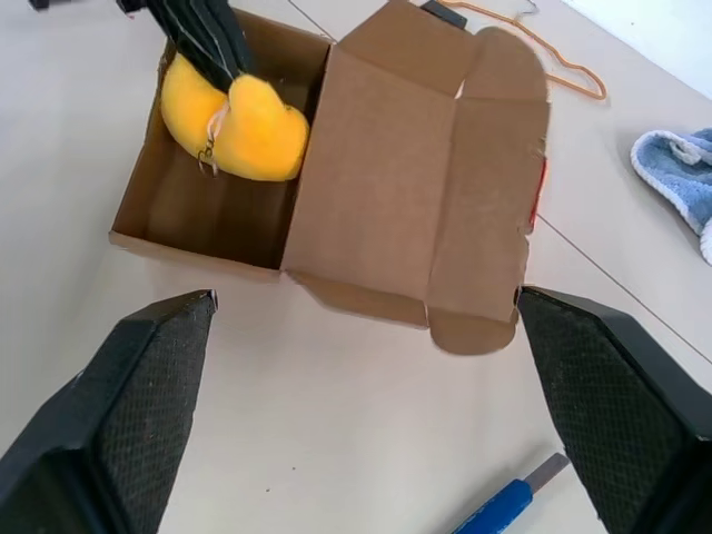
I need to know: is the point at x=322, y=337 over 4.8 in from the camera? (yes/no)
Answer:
Yes.
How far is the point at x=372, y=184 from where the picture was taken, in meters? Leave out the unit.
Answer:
0.256
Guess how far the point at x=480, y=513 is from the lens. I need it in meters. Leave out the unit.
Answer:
0.242
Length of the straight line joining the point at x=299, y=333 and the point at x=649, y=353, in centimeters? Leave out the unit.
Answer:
21.8
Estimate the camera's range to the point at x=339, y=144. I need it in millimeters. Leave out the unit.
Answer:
254
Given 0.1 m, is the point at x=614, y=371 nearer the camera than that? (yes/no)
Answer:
Yes.
